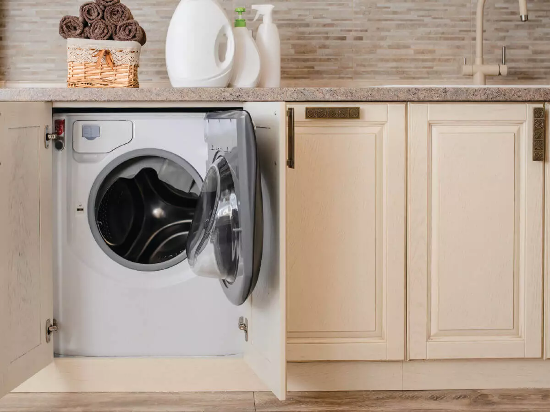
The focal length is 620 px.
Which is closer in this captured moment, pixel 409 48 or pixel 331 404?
pixel 331 404

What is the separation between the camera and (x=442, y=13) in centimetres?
232

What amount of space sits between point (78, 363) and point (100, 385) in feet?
0.30

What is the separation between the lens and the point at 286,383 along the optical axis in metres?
1.72

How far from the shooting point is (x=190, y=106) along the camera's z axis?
5.69ft

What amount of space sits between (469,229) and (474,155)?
0.20m

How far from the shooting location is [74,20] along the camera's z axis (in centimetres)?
177

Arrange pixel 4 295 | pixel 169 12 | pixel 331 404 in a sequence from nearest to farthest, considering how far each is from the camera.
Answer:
pixel 4 295 → pixel 331 404 → pixel 169 12

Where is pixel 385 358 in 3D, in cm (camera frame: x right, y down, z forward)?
(31, 43, 178)

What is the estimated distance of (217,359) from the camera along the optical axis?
5.84ft

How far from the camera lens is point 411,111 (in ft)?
5.69

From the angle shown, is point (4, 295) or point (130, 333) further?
point (130, 333)

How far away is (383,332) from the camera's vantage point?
69.8 inches

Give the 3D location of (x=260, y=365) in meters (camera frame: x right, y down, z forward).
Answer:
(-0.04, 0.42, 1.63)

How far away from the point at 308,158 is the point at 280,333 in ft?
1.66

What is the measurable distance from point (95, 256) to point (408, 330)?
2.98 ft

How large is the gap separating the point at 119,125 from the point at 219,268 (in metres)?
0.51

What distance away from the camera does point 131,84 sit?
1.81 metres

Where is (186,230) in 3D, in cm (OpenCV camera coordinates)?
(-26, 7, 182)

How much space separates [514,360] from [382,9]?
1299 millimetres

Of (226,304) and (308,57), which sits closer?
(226,304)

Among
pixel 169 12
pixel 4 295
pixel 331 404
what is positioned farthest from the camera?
pixel 169 12

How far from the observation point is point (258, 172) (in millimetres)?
1436
